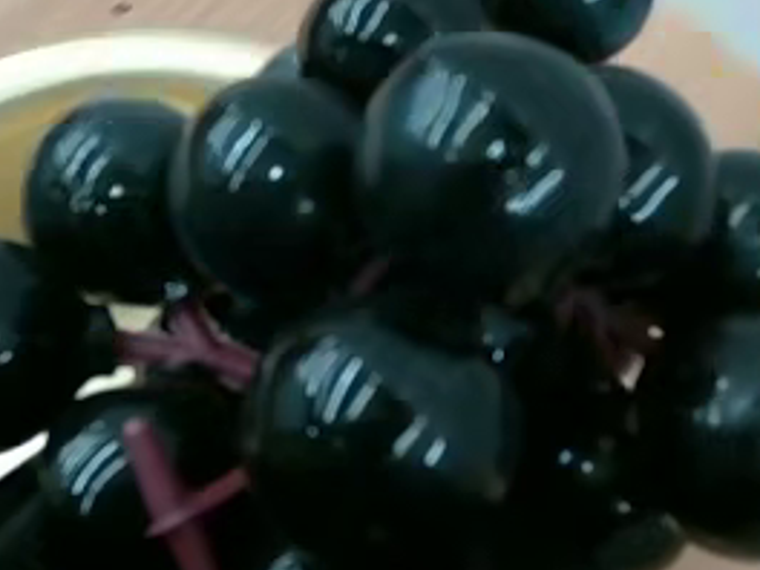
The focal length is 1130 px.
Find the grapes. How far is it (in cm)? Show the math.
Position in the image: (447, 260)
Opposite edges: (359, 135), (617, 195)
Apparent size = sqrt((617 - 359)^2 + (195 - 135)^2) = 265 px
Real size: about 2.3 cm
Depth = focal length * real size / apparent size = 1130 * 2.3 / 265 = 9.8 cm
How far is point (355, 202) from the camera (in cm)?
9.9
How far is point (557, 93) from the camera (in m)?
0.093
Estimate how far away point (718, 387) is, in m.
0.106
